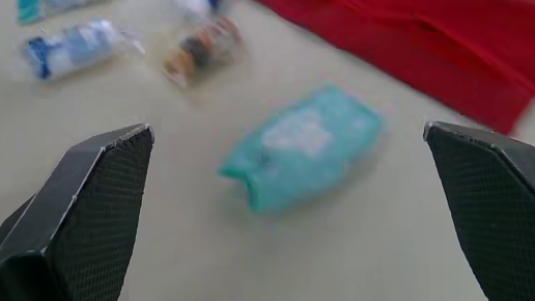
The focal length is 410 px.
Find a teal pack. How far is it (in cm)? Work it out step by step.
Pixel: (303, 152)
Edges: (277, 115), (332, 187)
Apparent size = √((332 − 277)² + (187 − 115)²) = 91 px
Actual size ≈ 5.1 cm
Distance = focal length × actual size ÷ apparent size = 410 × 5.1 ÷ 91 = 23.0 cm
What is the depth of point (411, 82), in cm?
29.5
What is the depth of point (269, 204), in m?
0.21
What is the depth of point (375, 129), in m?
0.24
